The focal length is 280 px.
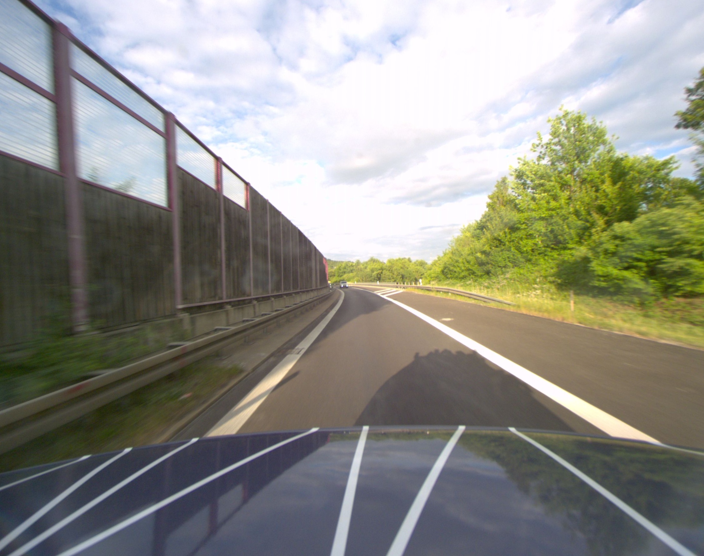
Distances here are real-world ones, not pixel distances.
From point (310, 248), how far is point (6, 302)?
19.8 metres

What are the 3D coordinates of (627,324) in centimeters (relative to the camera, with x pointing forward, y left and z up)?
(798, -819, -136)

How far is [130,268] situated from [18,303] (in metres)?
1.60

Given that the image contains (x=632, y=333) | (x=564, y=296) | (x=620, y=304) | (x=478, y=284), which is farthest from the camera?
(x=478, y=284)

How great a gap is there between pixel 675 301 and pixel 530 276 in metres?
8.46

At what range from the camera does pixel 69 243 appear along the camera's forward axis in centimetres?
402

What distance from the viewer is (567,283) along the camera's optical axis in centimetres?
1333

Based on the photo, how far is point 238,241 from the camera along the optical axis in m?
9.13

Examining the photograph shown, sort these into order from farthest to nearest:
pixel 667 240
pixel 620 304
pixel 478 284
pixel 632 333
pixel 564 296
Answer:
pixel 478 284, pixel 564 296, pixel 620 304, pixel 667 240, pixel 632 333

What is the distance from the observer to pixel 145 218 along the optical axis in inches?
210

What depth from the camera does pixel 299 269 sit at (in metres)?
18.2

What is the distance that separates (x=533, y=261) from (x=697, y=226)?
36.7ft

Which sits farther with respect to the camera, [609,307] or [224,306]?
[609,307]

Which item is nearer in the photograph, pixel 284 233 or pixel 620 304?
pixel 620 304

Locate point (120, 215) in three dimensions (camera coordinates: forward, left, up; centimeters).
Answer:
(484, 373, 101)

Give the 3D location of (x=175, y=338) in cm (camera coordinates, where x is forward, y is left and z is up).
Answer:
(573, 345, -119)

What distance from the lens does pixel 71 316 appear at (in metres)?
4.02

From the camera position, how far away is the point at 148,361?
4234 mm

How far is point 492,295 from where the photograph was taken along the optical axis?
1810 centimetres

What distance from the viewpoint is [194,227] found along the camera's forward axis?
6.76 metres

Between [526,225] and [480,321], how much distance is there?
44.1 feet

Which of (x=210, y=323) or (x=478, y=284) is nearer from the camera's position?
(x=210, y=323)

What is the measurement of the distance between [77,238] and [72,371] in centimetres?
203
